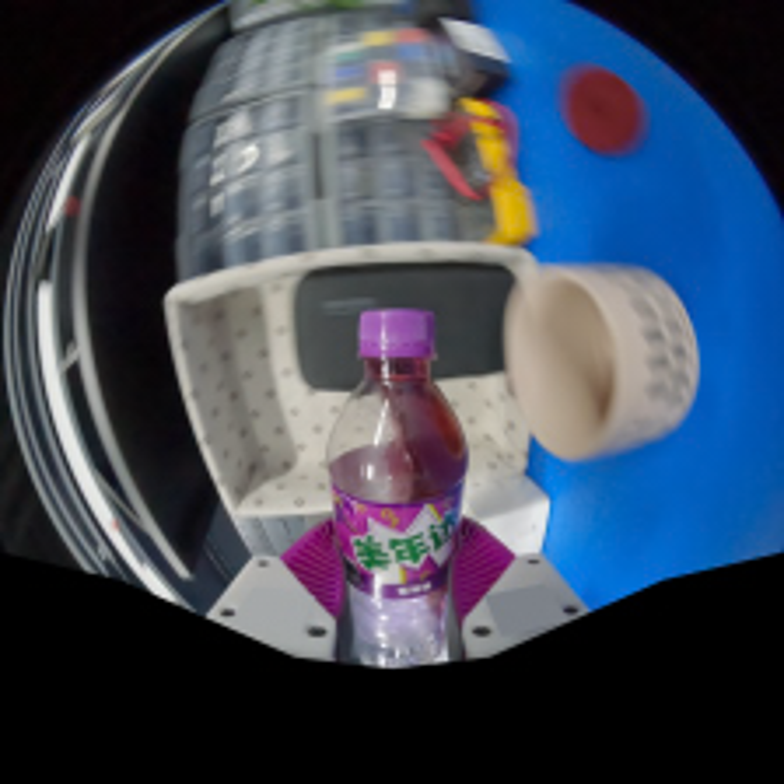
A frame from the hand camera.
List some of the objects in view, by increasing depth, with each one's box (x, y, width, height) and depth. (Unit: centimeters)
- beige cup: [504, 266, 196, 196], 17.5 cm
- yellow tool: [458, 98, 81, 147], 22.3 cm
- gray plastic crate: [178, 94, 140, 182], 27.2 cm
- gray plastic crate: [318, 119, 176, 129], 29.4 cm
- white polka dot basket: [164, 242, 372, 276], 34.3 cm

